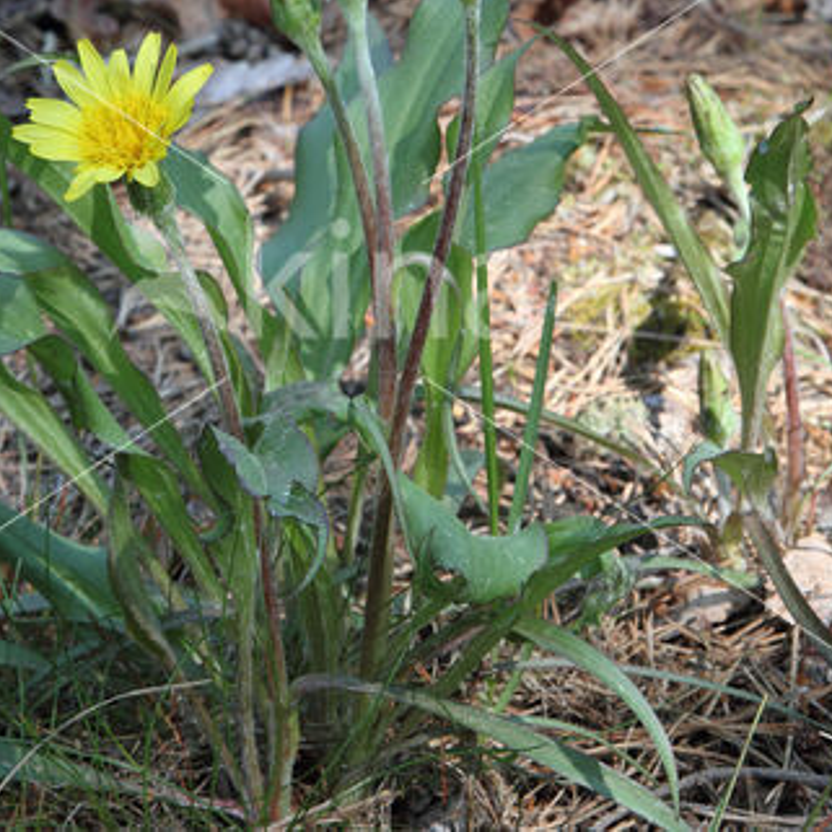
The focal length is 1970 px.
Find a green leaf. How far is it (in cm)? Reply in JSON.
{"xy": [410, 130], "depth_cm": 42.4}
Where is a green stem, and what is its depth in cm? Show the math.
Location: (418, 343)
Opposite edges: (361, 675), (480, 1)
Span in the image = sqrt((480 - 361)^2 + (675 - 1)^2) = 684 px
True span ≈ 13.3 cm
Distance = focal length * true span / span in the image = 1970 * 13.3 / 684 = 38.3 cm
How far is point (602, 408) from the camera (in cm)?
48.8
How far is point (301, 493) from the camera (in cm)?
34.8
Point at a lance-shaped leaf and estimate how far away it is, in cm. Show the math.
Location: (768, 260)
Opposite edges: (745, 441), (794, 112)
Span in the image = sqrt((794 - 745)^2 + (441 - 112)^2) = 333 px
True span ≈ 6.7 cm
Distance = focal length * true span / span in the image = 1970 * 6.7 / 333 = 39.6 cm
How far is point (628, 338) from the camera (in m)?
0.51
